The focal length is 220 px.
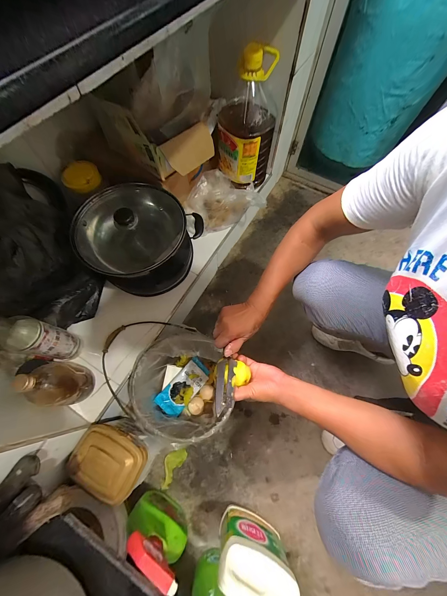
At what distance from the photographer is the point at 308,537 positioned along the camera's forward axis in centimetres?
53.1

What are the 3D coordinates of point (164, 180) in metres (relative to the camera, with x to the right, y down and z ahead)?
(-0.152, -0.304, 0.576)

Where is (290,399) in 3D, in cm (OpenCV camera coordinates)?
(11.6, 17.5, 38.2)

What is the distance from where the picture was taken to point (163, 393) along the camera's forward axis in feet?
1.978

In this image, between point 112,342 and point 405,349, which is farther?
point 112,342

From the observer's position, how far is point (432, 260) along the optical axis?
8.61 inches

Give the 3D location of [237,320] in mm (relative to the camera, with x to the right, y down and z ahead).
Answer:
(28, 45, 435)

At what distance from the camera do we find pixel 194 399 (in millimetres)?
617

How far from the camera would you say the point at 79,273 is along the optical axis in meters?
0.566

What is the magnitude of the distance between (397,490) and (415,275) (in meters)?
0.273

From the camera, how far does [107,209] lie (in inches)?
21.71

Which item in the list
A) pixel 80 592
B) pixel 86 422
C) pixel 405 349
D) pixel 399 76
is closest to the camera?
pixel 405 349

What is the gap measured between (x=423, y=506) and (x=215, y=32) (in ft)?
2.662

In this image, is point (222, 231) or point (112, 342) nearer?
point (112, 342)

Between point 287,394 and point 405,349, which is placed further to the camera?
point 287,394

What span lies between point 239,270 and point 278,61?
54.2cm

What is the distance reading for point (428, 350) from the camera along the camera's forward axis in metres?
0.223

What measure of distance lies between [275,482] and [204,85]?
915 mm

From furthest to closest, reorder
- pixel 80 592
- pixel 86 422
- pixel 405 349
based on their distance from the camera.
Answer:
pixel 86 422, pixel 80 592, pixel 405 349

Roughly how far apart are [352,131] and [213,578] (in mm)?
1220

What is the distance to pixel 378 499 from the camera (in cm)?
28.4

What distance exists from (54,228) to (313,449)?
86.2 cm

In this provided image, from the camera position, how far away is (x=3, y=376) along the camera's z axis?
18.19 inches
